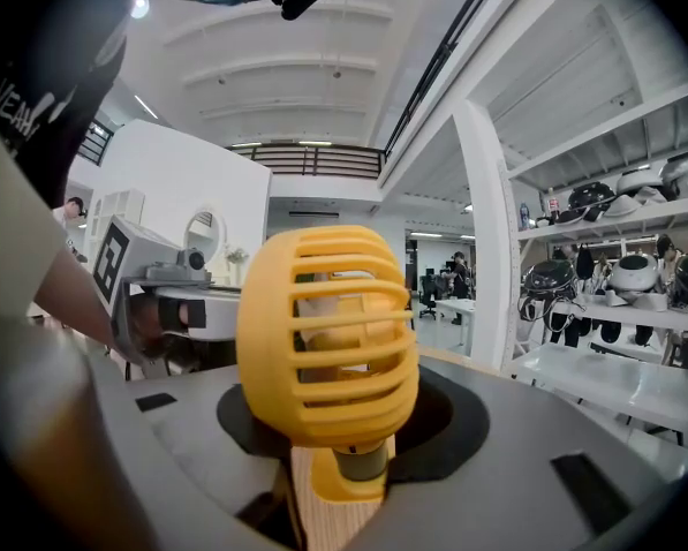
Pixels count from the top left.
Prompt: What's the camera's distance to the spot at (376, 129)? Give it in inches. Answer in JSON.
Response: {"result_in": 155.7}

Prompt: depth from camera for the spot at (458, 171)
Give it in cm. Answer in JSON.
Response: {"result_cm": 228.9}

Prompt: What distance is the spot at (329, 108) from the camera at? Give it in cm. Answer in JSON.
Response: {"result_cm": 427.6}

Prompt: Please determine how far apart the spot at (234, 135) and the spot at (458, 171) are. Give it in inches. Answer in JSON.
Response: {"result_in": 313.5}

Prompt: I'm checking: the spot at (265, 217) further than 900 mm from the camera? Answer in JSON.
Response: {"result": true}

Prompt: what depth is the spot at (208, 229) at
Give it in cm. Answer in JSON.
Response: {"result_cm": 162.9}

